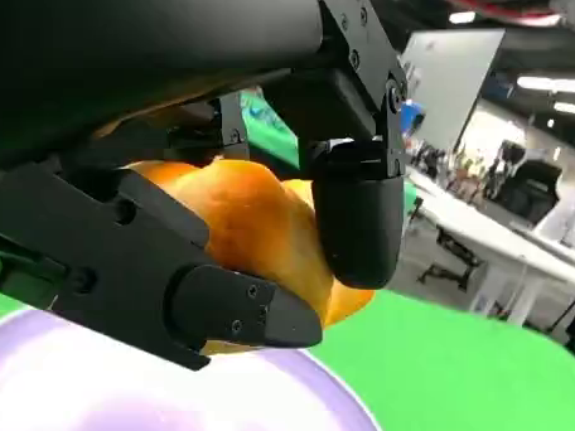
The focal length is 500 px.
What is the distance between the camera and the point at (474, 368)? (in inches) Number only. 18.7
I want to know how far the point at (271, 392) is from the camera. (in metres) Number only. 0.294
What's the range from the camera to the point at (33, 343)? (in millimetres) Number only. 248
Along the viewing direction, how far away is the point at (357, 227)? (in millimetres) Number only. 136
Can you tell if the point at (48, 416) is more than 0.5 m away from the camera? No
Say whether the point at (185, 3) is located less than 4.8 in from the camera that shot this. Yes
